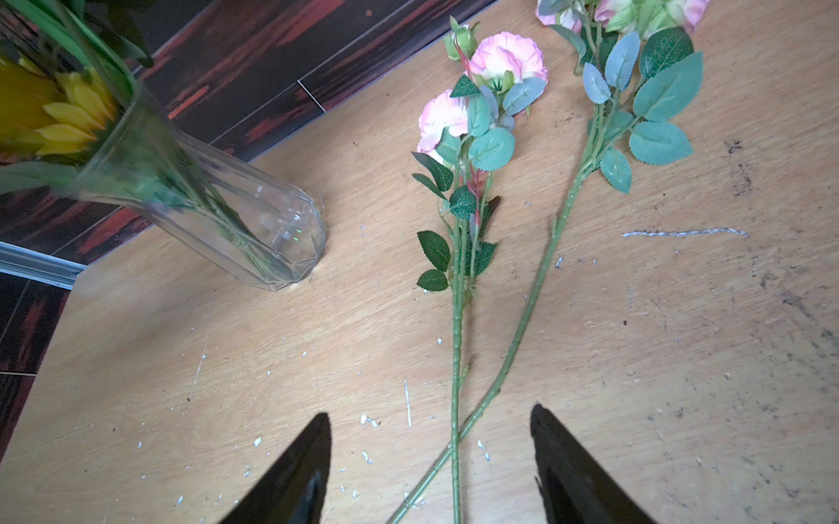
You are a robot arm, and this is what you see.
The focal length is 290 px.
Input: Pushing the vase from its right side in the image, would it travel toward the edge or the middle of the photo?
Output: the edge
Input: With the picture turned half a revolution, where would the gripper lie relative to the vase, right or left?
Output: left
